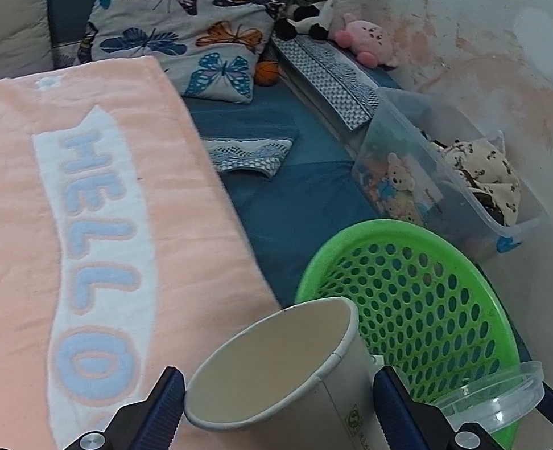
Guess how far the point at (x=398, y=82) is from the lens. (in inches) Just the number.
40.5
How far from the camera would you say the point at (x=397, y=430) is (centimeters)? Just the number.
8.4
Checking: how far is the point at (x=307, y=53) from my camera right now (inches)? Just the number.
41.5
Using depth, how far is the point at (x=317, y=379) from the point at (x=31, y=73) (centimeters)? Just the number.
112.6
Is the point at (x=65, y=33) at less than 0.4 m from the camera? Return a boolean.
False
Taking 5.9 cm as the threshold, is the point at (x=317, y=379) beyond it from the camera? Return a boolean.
True
